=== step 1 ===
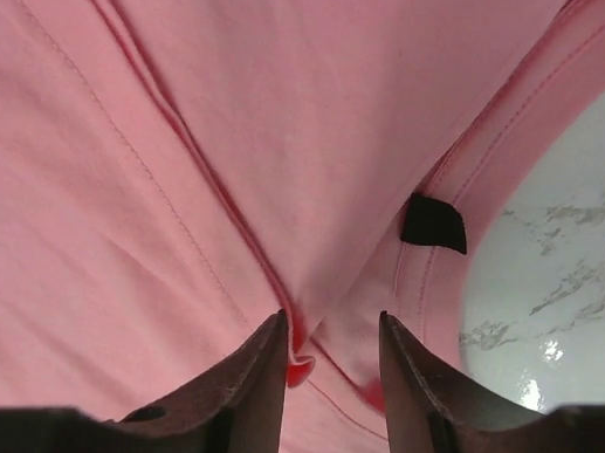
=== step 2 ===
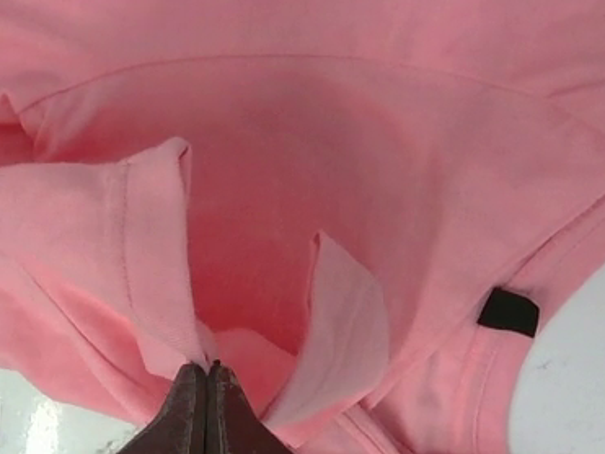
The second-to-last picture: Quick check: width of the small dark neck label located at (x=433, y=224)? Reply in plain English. It measures about 1.9 cm.
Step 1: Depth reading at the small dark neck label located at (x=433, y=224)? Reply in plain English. Estimated at 13.8 cm.
